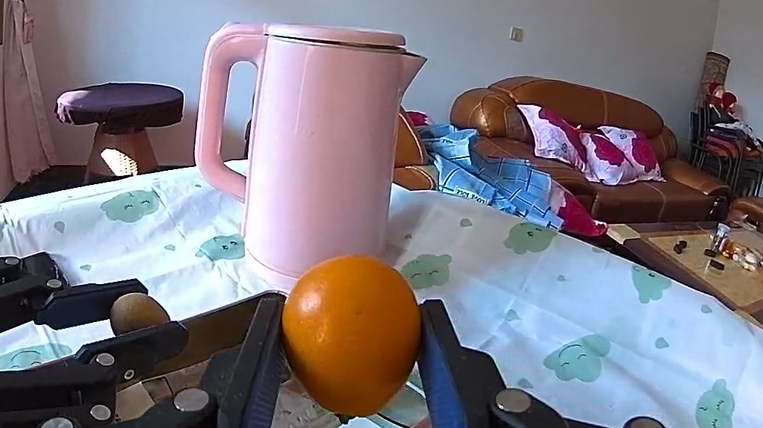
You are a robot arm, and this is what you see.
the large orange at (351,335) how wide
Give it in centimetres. Somewhere near 3.6 cm.
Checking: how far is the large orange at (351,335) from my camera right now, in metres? I'd estimate 0.099 m.
